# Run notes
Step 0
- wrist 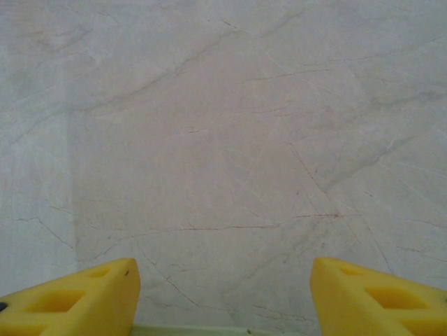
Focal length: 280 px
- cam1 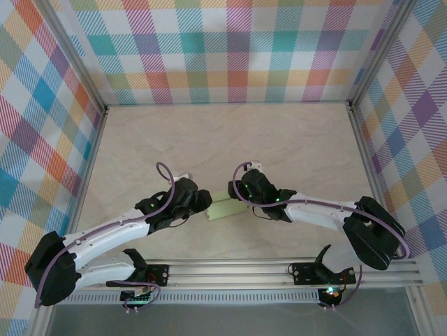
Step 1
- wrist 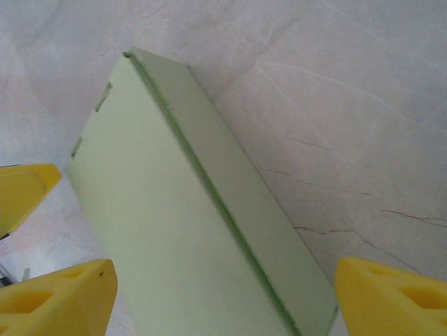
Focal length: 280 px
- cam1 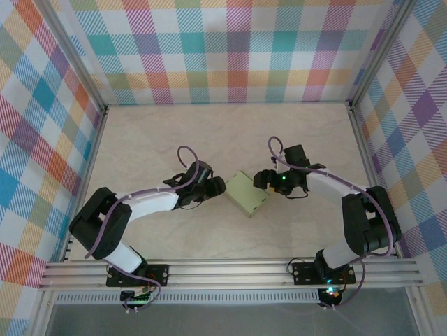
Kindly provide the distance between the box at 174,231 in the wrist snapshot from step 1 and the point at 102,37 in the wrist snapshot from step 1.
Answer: 167 mm.
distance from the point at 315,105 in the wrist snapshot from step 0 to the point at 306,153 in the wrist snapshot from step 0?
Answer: 38 mm.
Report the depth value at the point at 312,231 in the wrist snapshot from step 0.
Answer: 170 mm.
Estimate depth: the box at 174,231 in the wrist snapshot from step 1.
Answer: 127 mm.
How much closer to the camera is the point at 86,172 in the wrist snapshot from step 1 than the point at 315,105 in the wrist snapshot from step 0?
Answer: 32 mm.
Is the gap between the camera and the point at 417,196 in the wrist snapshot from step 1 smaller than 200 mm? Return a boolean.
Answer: True
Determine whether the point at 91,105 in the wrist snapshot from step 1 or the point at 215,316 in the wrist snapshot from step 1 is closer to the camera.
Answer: The point at 215,316 in the wrist snapshot from step 1.
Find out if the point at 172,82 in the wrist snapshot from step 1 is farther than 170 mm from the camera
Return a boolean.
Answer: False
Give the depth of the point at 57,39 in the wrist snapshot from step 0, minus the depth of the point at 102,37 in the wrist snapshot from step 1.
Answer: 153 mm.
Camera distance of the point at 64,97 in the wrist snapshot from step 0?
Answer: 310 mm.
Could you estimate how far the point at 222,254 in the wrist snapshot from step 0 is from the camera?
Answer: 185 mm.
